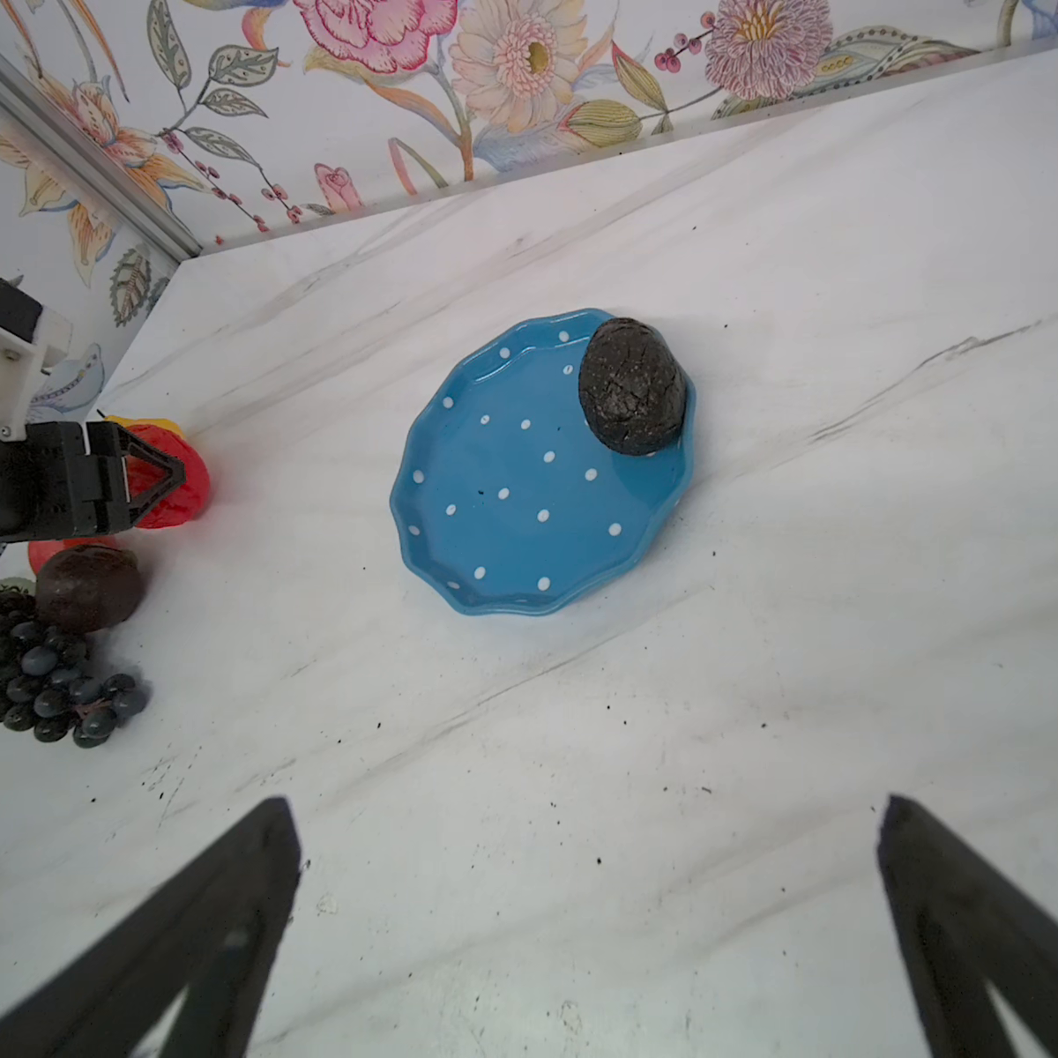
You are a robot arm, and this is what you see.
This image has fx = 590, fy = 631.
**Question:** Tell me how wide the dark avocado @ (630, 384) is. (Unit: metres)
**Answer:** 0.057 m

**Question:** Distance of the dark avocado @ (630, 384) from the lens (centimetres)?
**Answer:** 29.7 cm

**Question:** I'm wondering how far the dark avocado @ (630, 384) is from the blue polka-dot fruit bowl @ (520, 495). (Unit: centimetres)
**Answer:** 10.1 cm

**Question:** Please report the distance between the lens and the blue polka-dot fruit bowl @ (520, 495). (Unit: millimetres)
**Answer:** 359 mm

